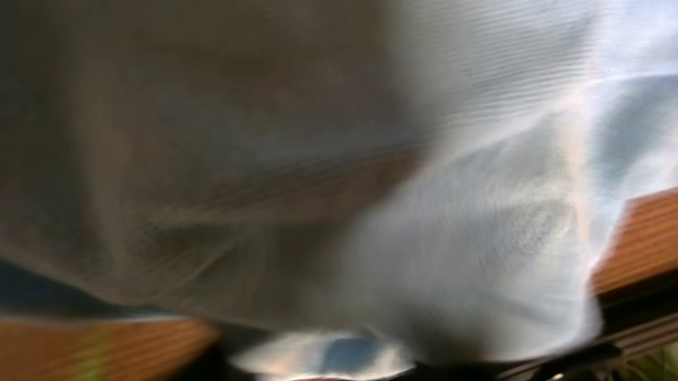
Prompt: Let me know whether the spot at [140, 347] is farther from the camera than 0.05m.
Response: yes

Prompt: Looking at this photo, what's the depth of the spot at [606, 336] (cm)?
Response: 17.6cm

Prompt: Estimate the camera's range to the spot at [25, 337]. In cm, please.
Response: 9.3cm

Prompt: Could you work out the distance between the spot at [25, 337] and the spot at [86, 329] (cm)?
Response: 1.4cm

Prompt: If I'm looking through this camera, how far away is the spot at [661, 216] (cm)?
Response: 13.9cm

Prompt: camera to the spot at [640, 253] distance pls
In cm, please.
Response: 15.6cm

